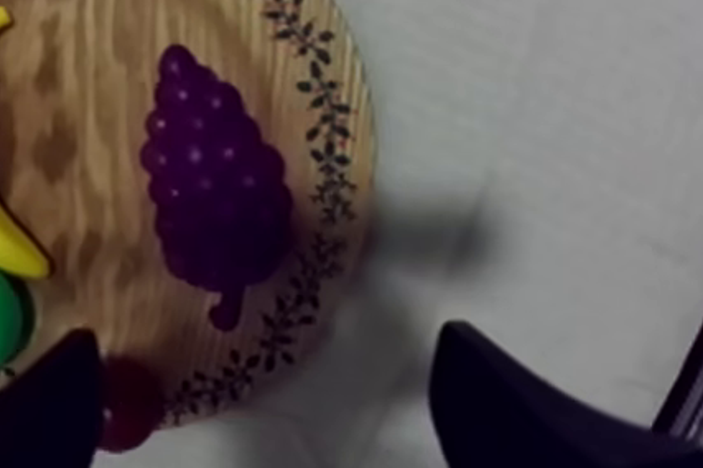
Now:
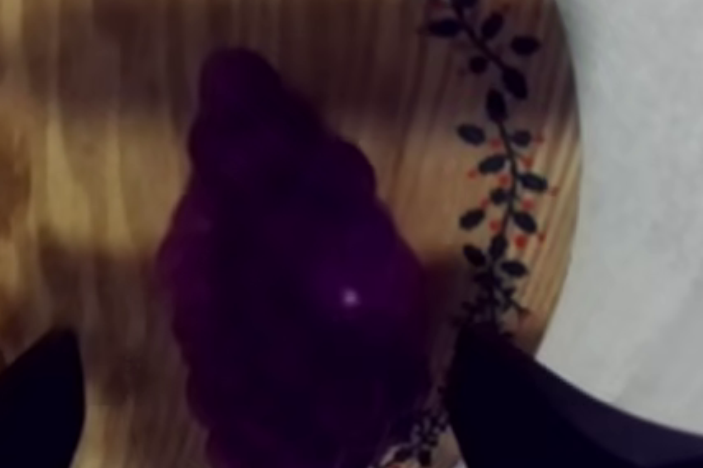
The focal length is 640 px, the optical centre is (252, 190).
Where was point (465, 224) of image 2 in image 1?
[309, 138]
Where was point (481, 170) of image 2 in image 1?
[313, 106]
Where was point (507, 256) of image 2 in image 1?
[336, 153]
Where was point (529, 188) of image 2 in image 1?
[341, 112]
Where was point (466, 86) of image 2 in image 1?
[298, 62]
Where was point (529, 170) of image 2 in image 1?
[339, 102]
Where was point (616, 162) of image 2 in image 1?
[403, 99]
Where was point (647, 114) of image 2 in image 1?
[418, 68]
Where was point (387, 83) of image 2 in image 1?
[258, 67]
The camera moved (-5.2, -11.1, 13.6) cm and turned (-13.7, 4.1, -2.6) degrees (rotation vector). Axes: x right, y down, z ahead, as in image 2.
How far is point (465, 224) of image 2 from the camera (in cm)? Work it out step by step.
In image 1: (309, 138)
Lens distortion: too large to triangulate
Estimated depth ~ 17.5 cm
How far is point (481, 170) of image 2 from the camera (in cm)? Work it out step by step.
In image 1: (313, 106)
Lens distortion: too large to triangulate
Estimated depth ~ 16.9 cm
